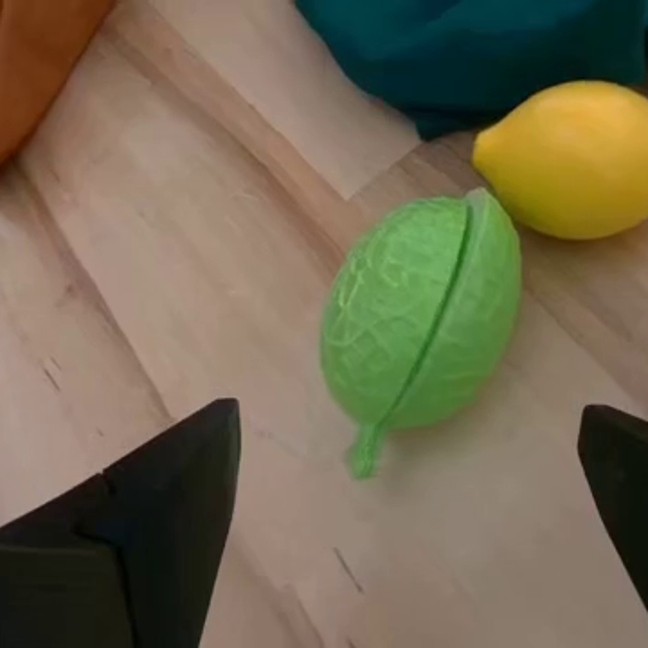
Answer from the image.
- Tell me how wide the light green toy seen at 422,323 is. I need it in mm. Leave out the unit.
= 63
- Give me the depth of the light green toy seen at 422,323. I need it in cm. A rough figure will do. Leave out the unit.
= 14
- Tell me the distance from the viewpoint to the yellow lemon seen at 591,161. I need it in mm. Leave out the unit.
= 155
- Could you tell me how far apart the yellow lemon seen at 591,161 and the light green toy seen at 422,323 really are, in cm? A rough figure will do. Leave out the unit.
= 7
